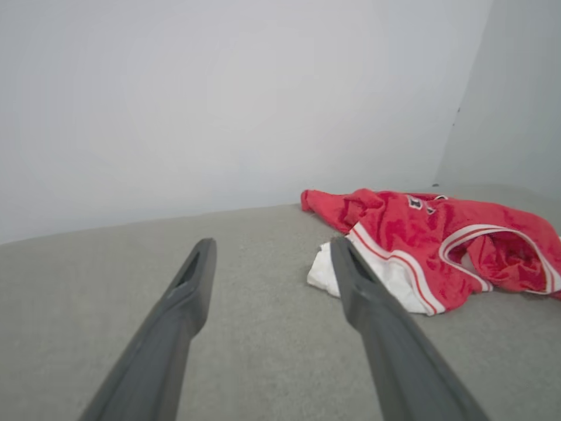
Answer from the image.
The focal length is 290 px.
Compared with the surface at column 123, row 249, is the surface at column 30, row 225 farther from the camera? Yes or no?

yes

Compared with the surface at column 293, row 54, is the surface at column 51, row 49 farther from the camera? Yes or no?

no

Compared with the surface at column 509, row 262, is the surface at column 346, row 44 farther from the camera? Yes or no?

yes

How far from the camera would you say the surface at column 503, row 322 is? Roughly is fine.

around 0.28 meters

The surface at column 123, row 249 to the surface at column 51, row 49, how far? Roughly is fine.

around 0.29 meters

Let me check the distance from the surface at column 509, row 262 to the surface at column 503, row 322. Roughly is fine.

around 0.08 meters

